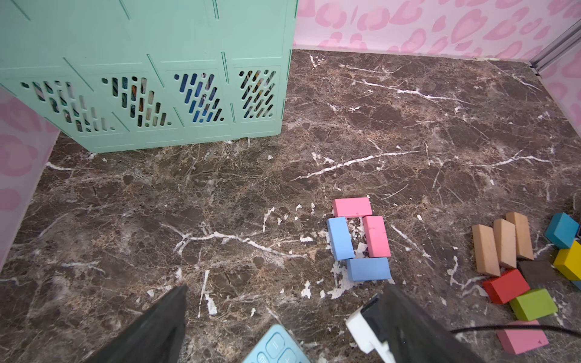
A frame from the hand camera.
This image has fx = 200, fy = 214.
[request] To get the tool pointing straight at the pink building block at x=519, y=342, which way do I go and by how much in cm? No need to be exact. Digits only. Use signs: + is right and up.
[reply] [33, -23]
[request] What lateral correction lines the TCP up with the light-blue block at x=339, y=237 in cm? No need to be exact. Digits only. Count right as positive.
[reply] 9
[request] Are the gripper fingertips closer than 40 centimeters to the blue block at x=366, y=269?
[reply] Yes
